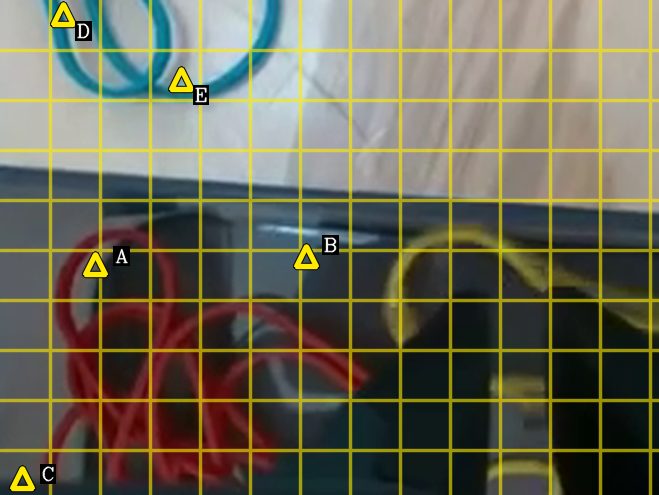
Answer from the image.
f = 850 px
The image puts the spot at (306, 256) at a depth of 0.17m.
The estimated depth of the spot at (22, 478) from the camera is 0.19m.
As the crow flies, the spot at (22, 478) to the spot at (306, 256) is 0.08m.
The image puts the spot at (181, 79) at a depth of 0.18m.
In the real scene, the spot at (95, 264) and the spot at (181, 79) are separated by 0.04m, point to point.
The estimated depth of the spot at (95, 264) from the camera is 0.18m.
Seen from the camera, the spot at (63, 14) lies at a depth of 0.18m.
